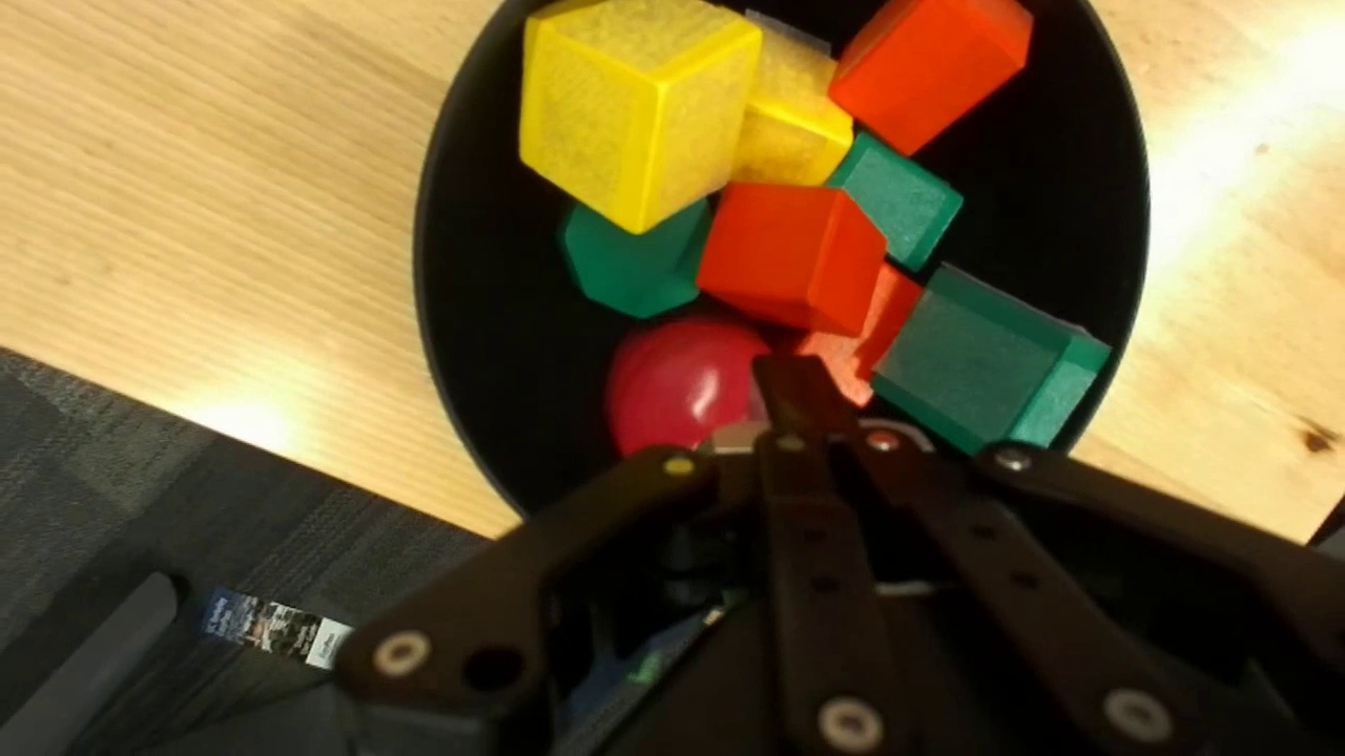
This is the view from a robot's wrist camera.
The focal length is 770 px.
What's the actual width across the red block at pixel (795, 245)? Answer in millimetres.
Around 42 mm.
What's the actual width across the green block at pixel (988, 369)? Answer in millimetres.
Around 43 mm.
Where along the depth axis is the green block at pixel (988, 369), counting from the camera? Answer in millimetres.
Around 182 mm.
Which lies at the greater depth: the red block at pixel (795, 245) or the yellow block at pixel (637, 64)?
The red block.
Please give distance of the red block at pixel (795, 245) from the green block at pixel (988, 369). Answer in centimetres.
Around 5.5 cm.
